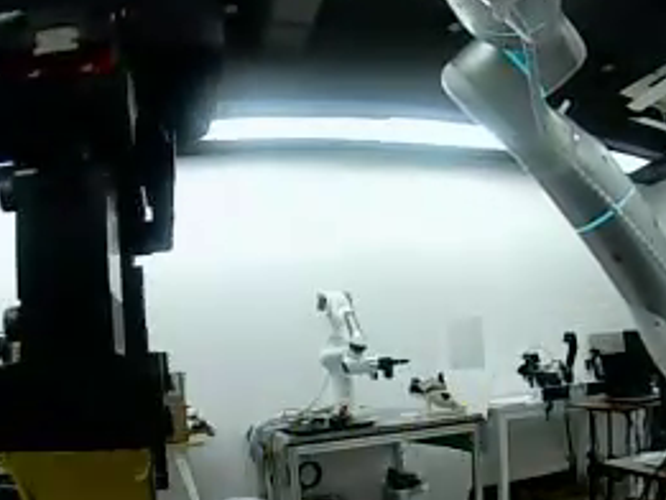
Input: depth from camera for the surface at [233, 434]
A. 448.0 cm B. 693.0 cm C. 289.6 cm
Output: C
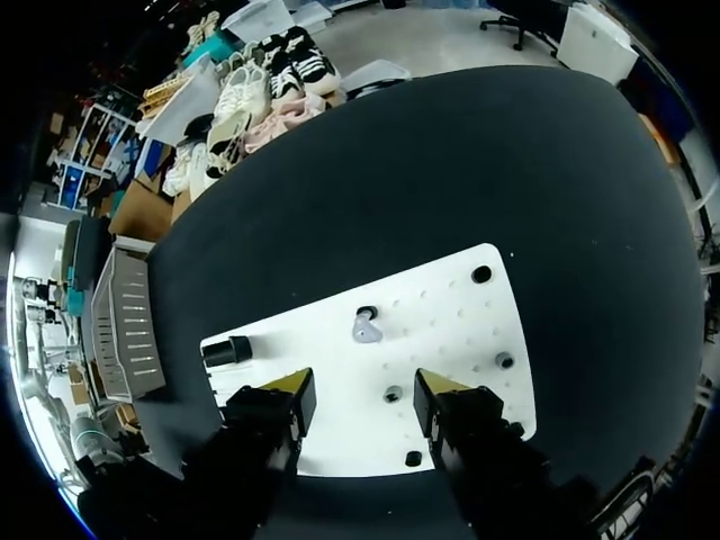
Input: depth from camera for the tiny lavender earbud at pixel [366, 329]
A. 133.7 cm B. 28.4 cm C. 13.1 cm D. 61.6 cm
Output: C
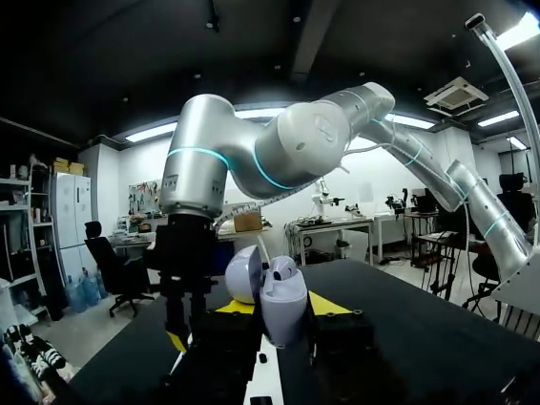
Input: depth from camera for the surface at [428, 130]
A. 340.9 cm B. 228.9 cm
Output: A
